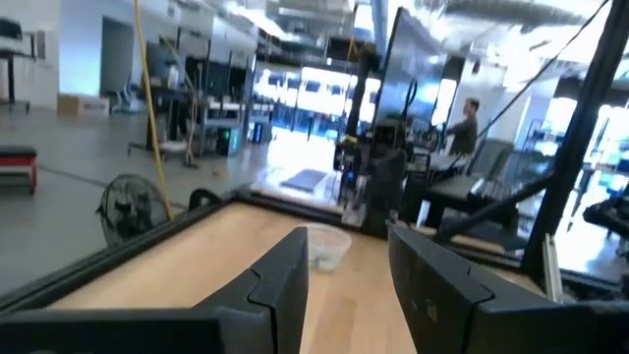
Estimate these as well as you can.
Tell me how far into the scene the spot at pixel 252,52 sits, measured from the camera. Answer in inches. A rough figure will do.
The camera is 189 in from the spot at pixel 252,52.
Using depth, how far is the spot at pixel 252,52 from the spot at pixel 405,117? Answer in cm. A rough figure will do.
Roughly 466 cm.
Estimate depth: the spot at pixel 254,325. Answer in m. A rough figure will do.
0.05 m.
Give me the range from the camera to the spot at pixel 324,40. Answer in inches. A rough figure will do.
Approximately 191 in.
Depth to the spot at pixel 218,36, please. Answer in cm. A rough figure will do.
Around 466 cm.
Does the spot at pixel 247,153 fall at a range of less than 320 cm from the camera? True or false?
False.
